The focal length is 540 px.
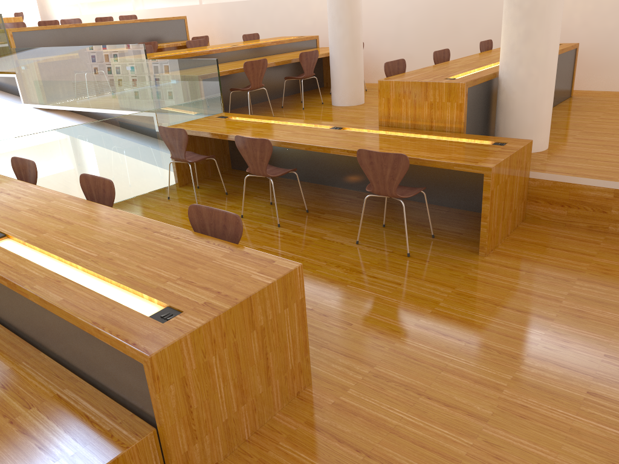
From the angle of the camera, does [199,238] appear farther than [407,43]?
No

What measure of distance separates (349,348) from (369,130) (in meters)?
2.31

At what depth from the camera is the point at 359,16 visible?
256 inches

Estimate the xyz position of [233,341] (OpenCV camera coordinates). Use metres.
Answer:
(-0.28, 0.40, 1.96)

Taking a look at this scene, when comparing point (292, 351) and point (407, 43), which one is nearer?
point (292, 351)

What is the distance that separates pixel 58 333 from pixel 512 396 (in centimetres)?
188

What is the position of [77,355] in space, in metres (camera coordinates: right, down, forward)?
(-0.90, 0.48, 2.08)

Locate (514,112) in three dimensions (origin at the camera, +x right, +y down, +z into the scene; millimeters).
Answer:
(1620, -950, 4244)

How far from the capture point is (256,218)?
4.41 metres

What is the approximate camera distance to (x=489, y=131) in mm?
4569

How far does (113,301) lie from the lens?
2.01 meters

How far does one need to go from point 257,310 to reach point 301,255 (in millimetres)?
1674

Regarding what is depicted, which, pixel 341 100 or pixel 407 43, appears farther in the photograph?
pixel 407 43

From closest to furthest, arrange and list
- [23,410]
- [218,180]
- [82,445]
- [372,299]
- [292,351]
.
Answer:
[82,445] < [23,410] < [292,351] < [372,299] < [218,180]

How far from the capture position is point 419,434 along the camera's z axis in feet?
6.90

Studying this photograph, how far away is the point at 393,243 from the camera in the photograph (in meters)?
3.77

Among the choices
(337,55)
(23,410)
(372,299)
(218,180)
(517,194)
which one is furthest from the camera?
(337,55)

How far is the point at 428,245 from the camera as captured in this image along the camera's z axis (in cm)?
371

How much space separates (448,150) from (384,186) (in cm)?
56

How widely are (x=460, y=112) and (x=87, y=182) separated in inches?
107

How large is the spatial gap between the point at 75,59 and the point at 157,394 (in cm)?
624

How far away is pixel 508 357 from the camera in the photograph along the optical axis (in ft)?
8.25

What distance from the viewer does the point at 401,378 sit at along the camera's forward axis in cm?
242
